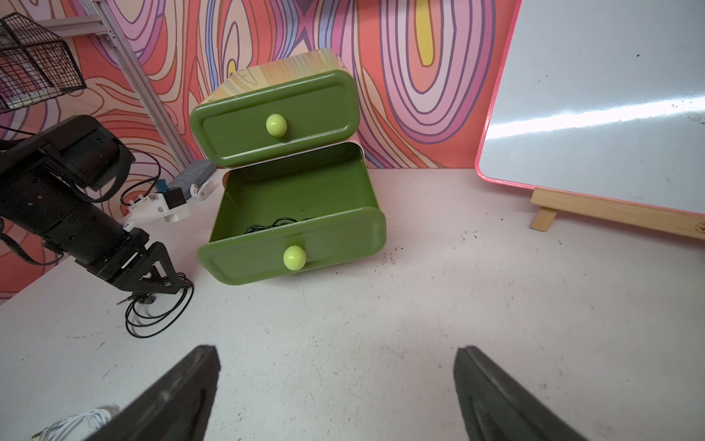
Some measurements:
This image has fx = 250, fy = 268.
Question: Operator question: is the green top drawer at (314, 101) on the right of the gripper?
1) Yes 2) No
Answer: 2) No

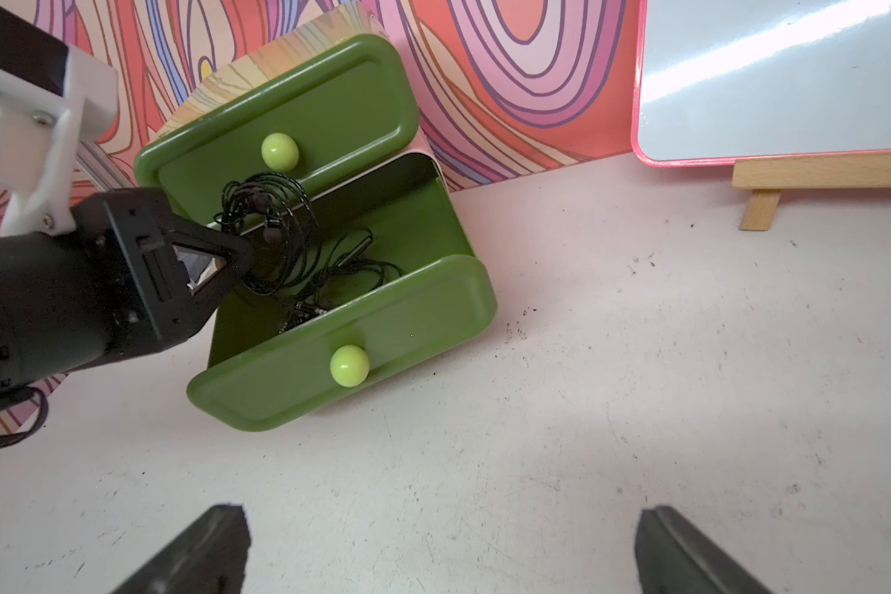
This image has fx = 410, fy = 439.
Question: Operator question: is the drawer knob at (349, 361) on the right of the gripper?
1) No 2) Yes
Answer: 1) No

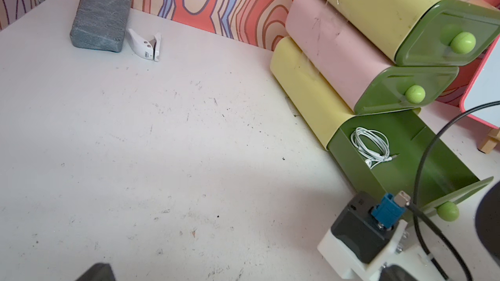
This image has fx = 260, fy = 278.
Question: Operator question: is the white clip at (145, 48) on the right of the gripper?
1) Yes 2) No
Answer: 2) No

